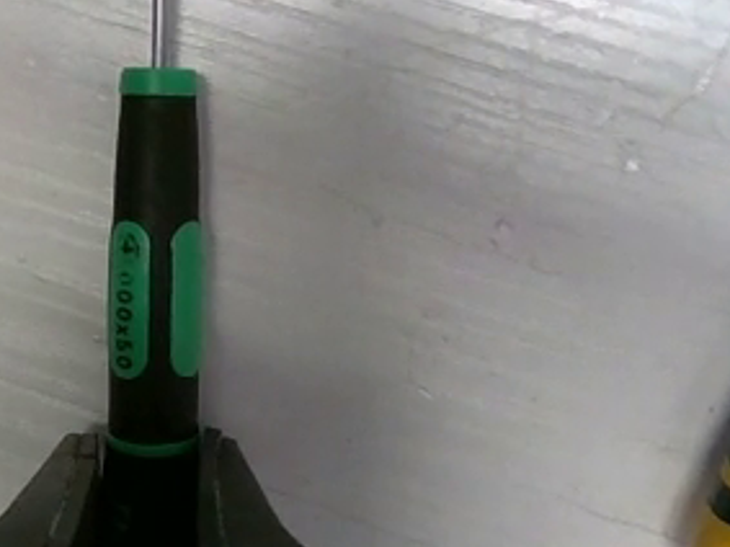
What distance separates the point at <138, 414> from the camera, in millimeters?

132 millimeters.

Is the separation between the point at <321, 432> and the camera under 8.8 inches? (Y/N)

Y

